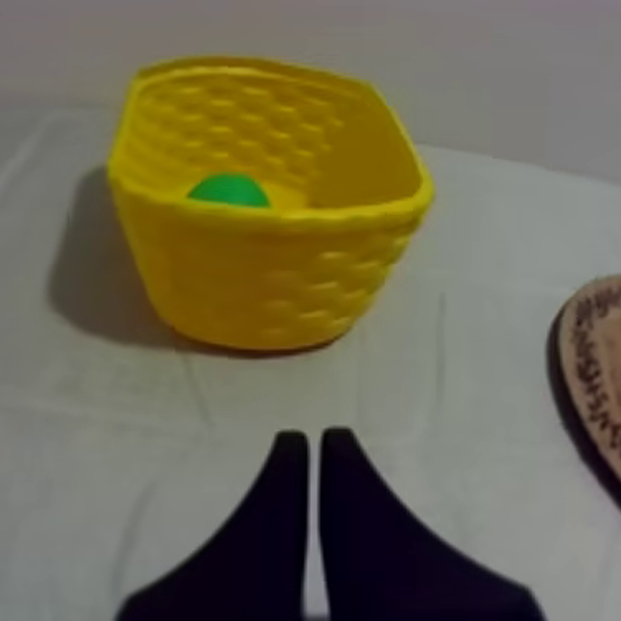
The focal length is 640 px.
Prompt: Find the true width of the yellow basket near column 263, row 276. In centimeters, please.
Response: roughly 17.2 centimeters

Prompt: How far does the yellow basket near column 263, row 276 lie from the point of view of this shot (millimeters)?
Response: Close to 345 millimeters.

